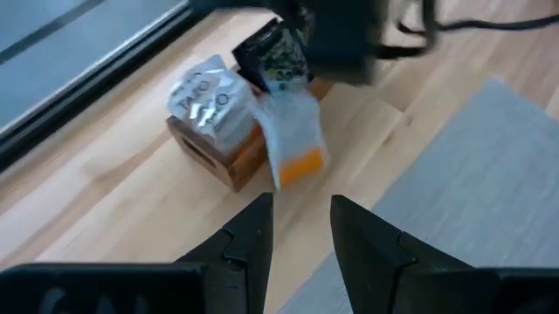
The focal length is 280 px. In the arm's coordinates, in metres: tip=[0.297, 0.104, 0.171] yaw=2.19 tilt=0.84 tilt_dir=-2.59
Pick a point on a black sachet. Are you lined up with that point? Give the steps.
Black sachet: pixel (275, 56)
Where the gripper would land if lowered vertically: (281, 266)
Offset right in the picture ≈ -0.010 m
Offset up in the picture ≈ 0.181 m
Picture right, in the arm's axes = (cos(yaw), sin(yaw)) = (cos(2.19), sin(2.19)) = (-0.580, 0.814)
Picture up, in the arm's axes = (-sin(yaw), cos(yaw)) = (-0.814, -0.580)
Move = offset right × picture right + offset up × picture up = -0.010 × (-0.580, 0.814) + 0.181 × (-0.814, -0.580) = (-0.142, -0.113) m
Goal = tip + move = (0.297, 0.104) + (-0.142, -0.113) = (0.155, -0.009) m
Distance to move = √((-0.142)² + (-0.113)²) = 0.181 m
Lined up (within 0.02 m)? 0.181 ≥ 0.02, so no
